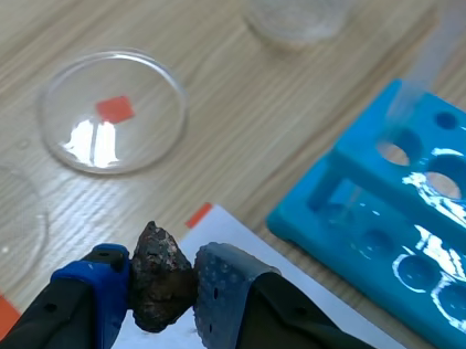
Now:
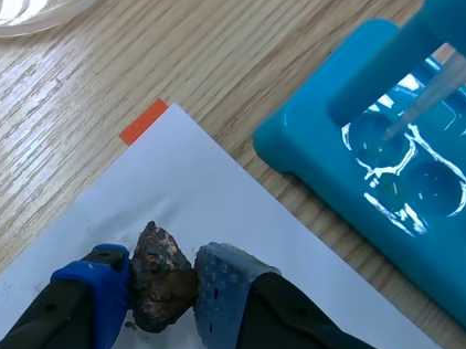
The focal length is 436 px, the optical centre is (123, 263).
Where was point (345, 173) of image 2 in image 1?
[321, 238]
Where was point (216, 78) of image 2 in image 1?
[241, 188]
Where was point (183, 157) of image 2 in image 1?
[224, 234]
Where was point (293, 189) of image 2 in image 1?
[293, 250]
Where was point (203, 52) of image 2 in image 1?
[232, 174]
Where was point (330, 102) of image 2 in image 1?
[308, 198]
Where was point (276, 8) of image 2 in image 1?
[275, 146]
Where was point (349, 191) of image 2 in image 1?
[325, 248]
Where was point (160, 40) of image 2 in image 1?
[206, 169]
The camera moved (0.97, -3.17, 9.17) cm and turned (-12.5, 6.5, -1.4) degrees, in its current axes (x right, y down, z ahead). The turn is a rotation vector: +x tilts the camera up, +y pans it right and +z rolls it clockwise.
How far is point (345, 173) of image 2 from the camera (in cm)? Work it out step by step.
Match in image 1: (321, 238)
Lens distortion: small
Corrected for the turn = (321, 238) rotated by (12.5, -6.5, 1.4) degrees = (271, 147)
Shift in x = 271 - 345 = -74 px
Pixels from centre = 271 - 123 = 148 px
Depth = (focal length * move right - pixels from centre * move ahead) / shift = (436 * 0.97 - 148 * 9.17) / (-74) = (422.92 - 1357.16) / (-74) = -934.24 / (-74) = 12.6 cm
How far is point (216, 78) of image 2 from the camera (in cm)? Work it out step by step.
Match in image 1: (241, 188)
Lens distortion: small
Corrected for the turn = (241, 188) rotated by (12.5, -6.5, 1.4) degrees = (198, 90)
Shift in x = 198 - 216 = -18 px
Pixels from centre = 198 - 123 = 75 px
Depth = (focal length * move right - pixels from centre * move ahead) / shift = (436 * 0.97 - 75 * 9.17) / (-18) = (422.92 - 687.75) / (-18) = -264.83 / (-18) = 14.7 cm
